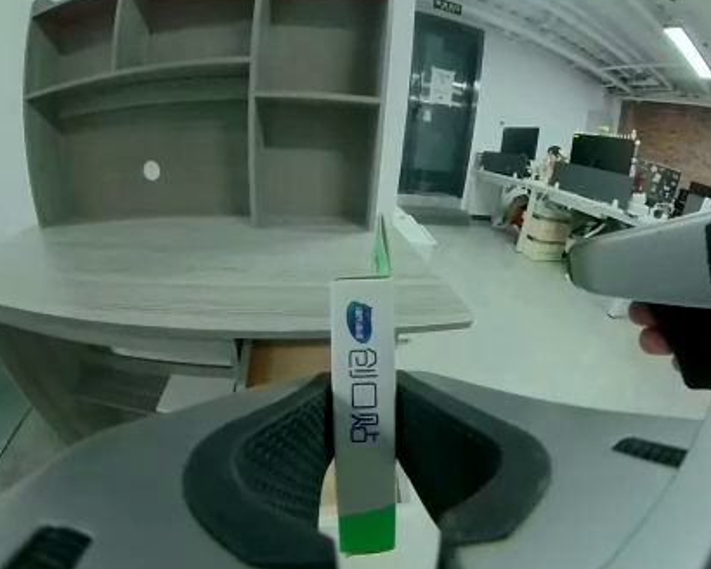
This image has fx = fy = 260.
So is the grey desk near x=196, y=274 further from the camera than 80 cm, would you say?
No
So is the box near x=365, y=389 further from the camera than 21 cm, would you say?
No
So is the point at x=540, y=108 further from the camera than 600 cm, would you say?
No
So is the point at x=389, y=337 further from the camera than 7 cm, would you say?
Yes
So is the point at x=354, y=146 further from the camera than 100 cm, would you say?
No
So is the point at x=427, y=356 further from the camera than 81 cm, would you say?
Yes
